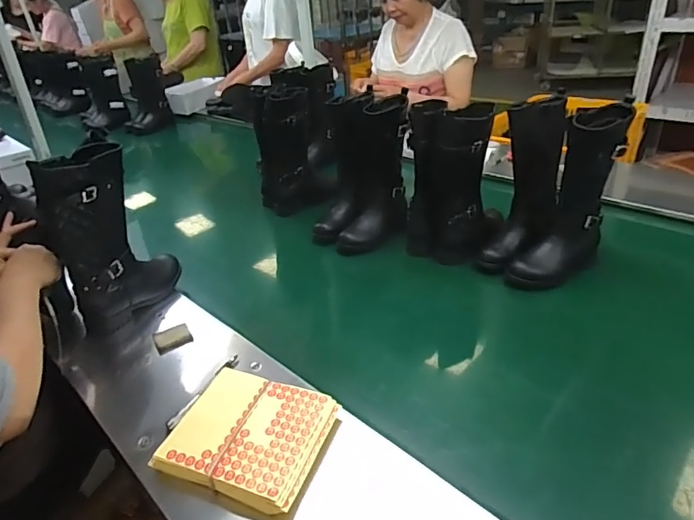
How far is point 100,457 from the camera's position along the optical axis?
86.5cm

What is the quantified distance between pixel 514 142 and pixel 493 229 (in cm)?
17.4

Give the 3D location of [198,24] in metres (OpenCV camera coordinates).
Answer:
(-0.832, -1.321, 2.557)

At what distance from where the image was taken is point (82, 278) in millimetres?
777

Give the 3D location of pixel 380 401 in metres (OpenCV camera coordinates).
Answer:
(0.045, 0.193, 0.668)

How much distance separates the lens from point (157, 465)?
1.857 ft

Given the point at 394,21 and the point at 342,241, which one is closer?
the point at 342,241

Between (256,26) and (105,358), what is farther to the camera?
(256,26)

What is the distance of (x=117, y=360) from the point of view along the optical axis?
2.844ft

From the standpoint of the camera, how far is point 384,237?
1061 millimetres

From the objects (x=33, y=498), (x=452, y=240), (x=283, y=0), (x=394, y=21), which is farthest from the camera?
(x=283, y=0)

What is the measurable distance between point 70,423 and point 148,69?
5.752 ft

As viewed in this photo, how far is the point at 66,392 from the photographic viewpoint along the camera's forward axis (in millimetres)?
730

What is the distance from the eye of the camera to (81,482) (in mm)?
834

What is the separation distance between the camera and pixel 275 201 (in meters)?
1.230

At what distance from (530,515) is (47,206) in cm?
76.7

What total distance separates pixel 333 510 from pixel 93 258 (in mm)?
557

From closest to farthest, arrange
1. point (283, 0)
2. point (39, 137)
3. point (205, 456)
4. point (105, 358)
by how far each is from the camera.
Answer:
point (205, 456)
point (105, 358)
point (39, 137)
point (283, 0)

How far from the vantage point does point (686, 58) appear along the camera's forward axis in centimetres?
224.6

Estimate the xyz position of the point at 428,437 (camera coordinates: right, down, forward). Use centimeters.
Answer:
(10.3, 22.4, 62.1)

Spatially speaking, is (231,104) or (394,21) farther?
(231,104)

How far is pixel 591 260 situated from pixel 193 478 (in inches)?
31.10

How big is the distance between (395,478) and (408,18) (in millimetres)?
1417
